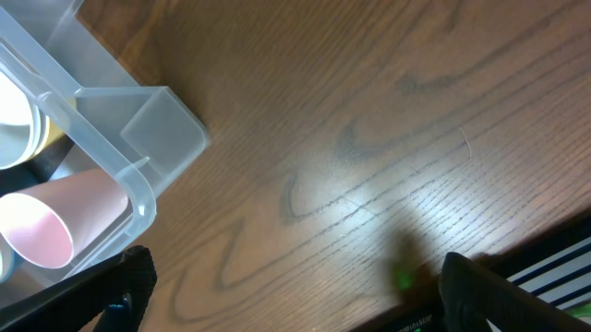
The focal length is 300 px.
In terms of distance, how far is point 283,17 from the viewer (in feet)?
0.807

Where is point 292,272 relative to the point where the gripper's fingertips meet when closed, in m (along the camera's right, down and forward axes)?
(0.000, 0.088, 0.245)

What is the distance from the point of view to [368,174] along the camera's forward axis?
0.283 meters

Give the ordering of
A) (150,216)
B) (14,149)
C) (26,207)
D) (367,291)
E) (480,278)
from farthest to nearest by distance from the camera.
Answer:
(367,291) → (14,149) → (26,207) → (150,216) → (480,278)

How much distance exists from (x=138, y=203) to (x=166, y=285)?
269mm

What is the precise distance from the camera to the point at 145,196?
0.163 meters

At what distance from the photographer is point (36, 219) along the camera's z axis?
0.238 metres

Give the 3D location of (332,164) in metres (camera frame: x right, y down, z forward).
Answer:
(0.038, 0.000, 0.285)

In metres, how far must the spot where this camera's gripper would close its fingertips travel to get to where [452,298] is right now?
0.047

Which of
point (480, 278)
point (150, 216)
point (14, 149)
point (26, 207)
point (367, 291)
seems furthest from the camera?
point (367, 291)

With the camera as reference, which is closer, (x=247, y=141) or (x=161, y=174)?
(x=247, y=141)

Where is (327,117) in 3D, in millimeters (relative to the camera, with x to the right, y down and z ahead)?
(31, -42, 270)

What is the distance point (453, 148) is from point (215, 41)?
22.9 centimetres

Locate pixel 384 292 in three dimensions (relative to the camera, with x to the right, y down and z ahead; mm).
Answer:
(101, 142, 330)

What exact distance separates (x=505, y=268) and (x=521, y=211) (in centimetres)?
5.9

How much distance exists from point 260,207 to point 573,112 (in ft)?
0.927

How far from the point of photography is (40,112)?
0.233 meters

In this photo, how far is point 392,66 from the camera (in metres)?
0.246

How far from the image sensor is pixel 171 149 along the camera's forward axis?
304 millimetres

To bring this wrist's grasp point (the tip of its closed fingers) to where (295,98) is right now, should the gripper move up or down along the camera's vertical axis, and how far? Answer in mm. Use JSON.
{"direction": "up", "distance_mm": 94}

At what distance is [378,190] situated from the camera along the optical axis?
287 millimetres

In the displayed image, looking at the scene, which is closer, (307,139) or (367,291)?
(307,139)

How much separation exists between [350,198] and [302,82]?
121 millimetres

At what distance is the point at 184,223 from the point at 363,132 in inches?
8.73

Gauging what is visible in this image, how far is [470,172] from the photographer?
267 millimetres

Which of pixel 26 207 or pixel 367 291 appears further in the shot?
pixel 367 291

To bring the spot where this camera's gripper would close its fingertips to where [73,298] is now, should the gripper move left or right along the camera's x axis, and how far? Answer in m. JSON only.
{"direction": "left", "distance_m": 0.050}
